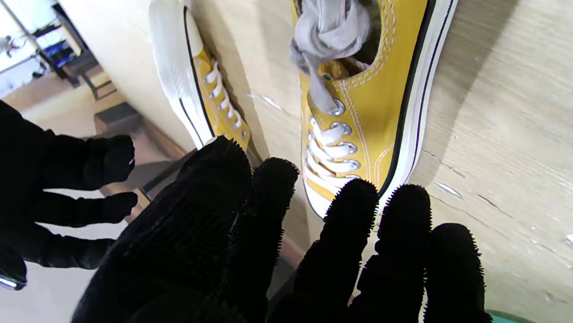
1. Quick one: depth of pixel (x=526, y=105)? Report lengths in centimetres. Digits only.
14.0
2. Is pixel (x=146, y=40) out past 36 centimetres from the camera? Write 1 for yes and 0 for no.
1
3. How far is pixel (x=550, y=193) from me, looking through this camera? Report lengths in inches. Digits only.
6.2
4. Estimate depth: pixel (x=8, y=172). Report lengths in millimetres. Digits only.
185
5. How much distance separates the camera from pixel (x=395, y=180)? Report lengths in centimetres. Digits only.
17.9
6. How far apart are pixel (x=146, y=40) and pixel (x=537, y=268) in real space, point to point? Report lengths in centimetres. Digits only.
54.6
